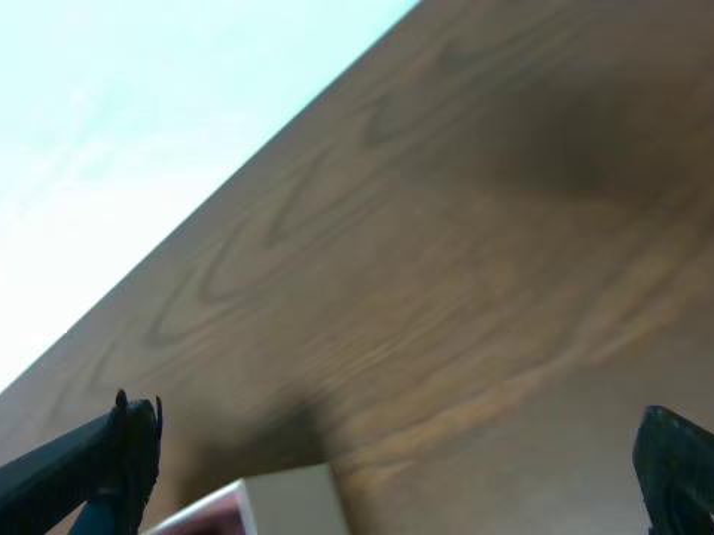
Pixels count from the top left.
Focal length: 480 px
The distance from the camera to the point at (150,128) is 45.0 cm.
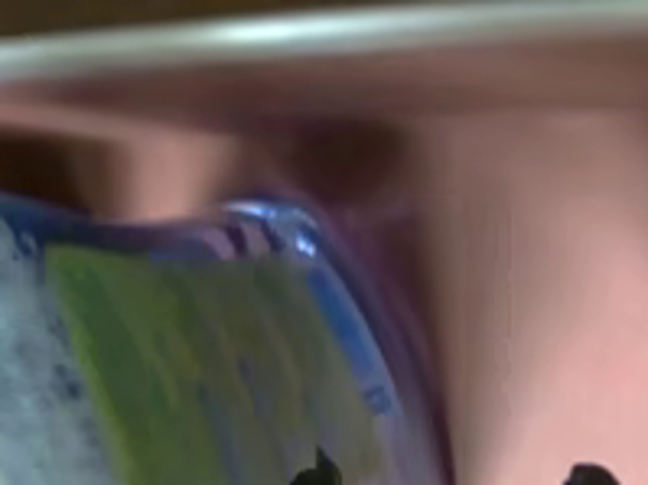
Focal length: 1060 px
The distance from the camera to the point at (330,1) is 20.0 cm.
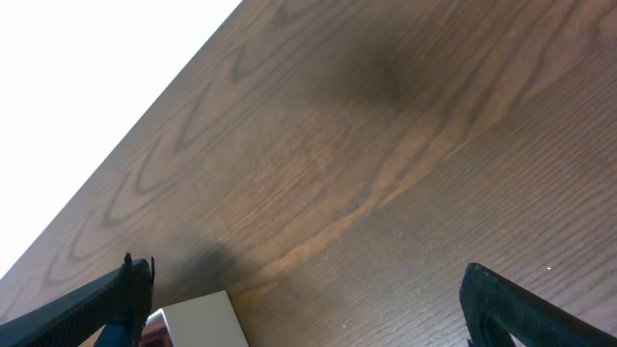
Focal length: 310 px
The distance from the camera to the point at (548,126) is 25.1 cm.
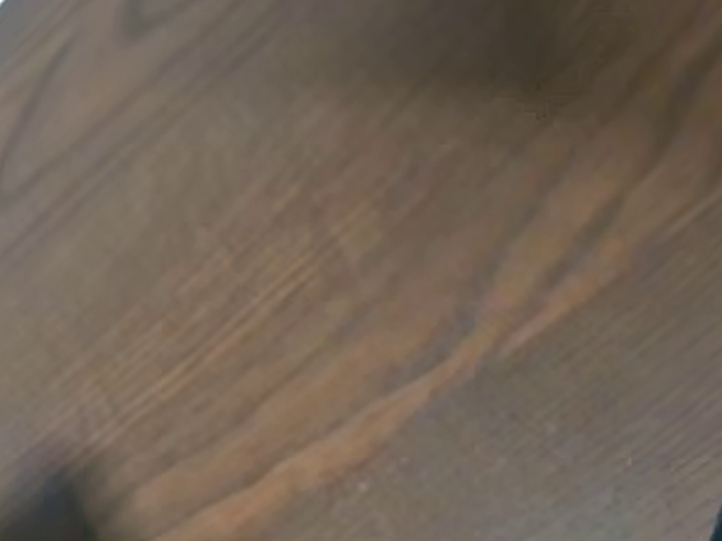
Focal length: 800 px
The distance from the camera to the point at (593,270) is 30.1 cm.
